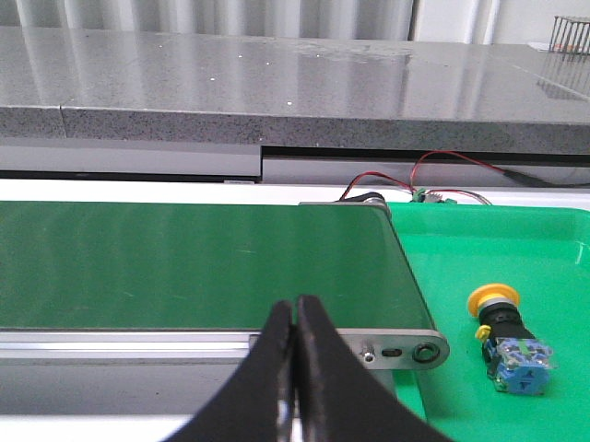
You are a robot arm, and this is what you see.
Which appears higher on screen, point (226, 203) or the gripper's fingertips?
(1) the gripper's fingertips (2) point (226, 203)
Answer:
2
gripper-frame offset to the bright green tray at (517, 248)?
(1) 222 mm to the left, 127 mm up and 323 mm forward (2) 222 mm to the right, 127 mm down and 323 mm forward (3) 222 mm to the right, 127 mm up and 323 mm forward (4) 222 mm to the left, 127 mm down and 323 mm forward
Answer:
2
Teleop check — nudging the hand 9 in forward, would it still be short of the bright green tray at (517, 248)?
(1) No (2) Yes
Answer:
2
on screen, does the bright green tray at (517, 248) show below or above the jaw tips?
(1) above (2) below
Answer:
1
